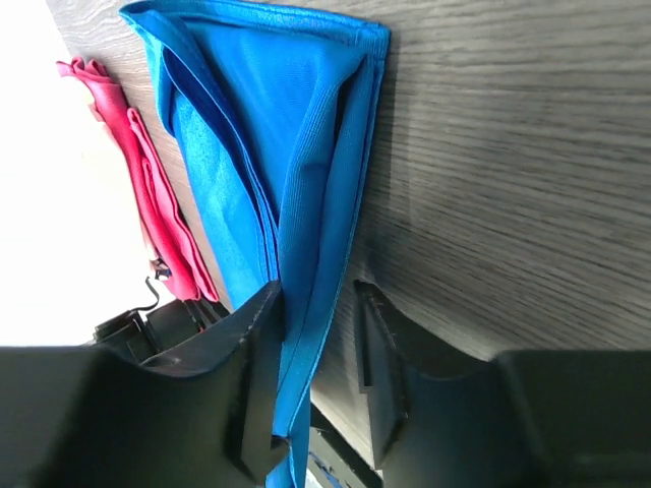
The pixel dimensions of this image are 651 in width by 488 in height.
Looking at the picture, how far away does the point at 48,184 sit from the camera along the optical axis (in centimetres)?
65.5

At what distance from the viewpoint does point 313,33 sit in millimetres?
116

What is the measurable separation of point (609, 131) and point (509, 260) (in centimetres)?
3.8

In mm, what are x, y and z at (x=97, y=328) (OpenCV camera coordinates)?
(-277, 103, 476)

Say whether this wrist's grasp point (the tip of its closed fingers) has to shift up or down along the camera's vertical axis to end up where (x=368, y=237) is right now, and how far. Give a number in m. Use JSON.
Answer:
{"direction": "up", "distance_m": 0.020}

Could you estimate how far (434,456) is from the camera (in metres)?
0.055

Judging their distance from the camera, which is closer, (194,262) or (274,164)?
(274,164)

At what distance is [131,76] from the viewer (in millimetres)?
325

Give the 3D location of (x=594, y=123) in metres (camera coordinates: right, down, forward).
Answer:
(0.047, -0.021, 0.070)

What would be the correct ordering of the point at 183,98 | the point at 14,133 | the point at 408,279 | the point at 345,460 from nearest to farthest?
1. the point at 408,279
2. the point at 183,98
3. the point at 345,460
4. the point at 14,133

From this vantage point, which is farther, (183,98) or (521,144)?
(183,98)

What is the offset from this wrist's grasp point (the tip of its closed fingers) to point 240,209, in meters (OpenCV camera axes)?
(-0.041, -0.035, 0.054)

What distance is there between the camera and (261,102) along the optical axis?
5.88 inches

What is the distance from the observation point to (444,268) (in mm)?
118

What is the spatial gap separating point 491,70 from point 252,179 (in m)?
0.121

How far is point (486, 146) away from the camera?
3.53 inches

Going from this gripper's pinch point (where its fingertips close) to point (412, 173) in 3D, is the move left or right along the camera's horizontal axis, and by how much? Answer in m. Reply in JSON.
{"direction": "right", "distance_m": 0.027}

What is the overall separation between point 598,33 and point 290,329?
0.118m

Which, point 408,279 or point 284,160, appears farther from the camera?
point 284,160

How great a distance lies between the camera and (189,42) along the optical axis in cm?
16.2

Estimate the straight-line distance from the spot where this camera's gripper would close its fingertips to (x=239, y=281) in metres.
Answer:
0.111

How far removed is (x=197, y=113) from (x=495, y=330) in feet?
0.510

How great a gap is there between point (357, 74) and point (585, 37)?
0.179ft

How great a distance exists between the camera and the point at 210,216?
0.752 feet

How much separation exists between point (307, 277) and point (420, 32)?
0.080 metres

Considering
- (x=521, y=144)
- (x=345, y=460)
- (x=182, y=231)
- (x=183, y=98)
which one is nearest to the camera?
(x=521, y=144)

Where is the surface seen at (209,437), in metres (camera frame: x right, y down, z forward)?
(-0.018, 0.030, 0.061)
